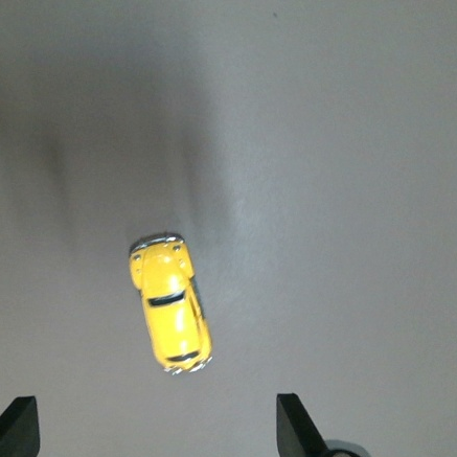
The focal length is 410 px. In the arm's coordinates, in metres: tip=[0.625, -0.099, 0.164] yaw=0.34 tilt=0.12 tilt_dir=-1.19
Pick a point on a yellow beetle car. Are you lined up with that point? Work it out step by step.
Yellow beetle car: pixel (160, 264)
Spot straight below the gripper: (167, 298)
Gap right in the image ≈ -0.005 m
Gap up in the image ≈ 0.023 m
Image right, in the arm's axes = (cos(yaw), sin(yaw)) = (cos(0.34), sin(0.34)) = (0.943, 0.333)
Image up, in the arm's axes = (-sin(yaw), cos(yaw)) = (-0.333, 0.943)
Move = gap right * image right + gap up * image up = -0.005 * (0.943, 0.333) + 0.023 * (-0.333, 0.943) = (-0.012, 0.020) m
Target = tip + move = (0.625, -0.099) + (-0.012, 0.020) = (0.613, -0.079) m
Distance to move = sqrt((-0.012)^2 + 0.020^2) = 0.023 m
Lined up (within 0.02 m)? 0.023 >= 0.02, so no
